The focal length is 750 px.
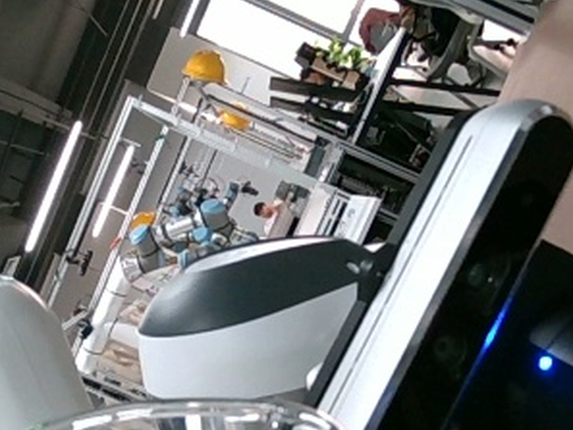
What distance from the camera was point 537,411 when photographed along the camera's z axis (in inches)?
8.76

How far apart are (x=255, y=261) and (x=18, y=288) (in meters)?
0.258

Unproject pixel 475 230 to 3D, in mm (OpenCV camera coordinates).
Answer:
(52, 5, 209)

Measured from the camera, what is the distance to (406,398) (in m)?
0.204

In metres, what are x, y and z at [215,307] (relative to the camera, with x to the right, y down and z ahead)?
(-0.030, 0.038, 0.305)

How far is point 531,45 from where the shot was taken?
1335mm

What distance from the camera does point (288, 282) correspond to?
0.303 m

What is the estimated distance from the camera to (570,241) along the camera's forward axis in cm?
83.0

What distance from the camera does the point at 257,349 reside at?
11.56 inches

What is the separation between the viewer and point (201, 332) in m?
0.302

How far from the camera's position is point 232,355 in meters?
0.296

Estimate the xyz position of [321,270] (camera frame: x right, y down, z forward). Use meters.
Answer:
(0.014, 0.023, 0.307)

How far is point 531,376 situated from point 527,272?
0.109 feet

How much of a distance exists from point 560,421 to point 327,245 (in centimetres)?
13.3

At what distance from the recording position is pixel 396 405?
7.99 inches
